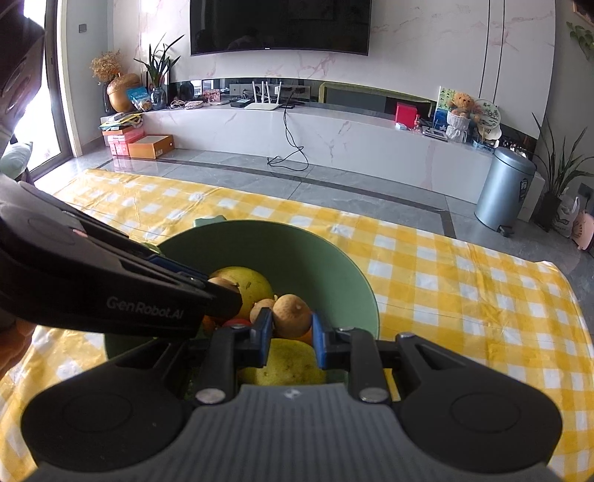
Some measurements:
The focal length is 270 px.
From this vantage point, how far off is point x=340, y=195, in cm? 132.2 centimeters
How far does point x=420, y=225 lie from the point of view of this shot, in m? 1.156 meters
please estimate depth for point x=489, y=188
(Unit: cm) 112.1 centimeters
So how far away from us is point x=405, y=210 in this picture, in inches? 49.1 inches
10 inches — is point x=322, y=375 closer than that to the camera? Yep
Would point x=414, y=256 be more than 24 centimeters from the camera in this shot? Yep
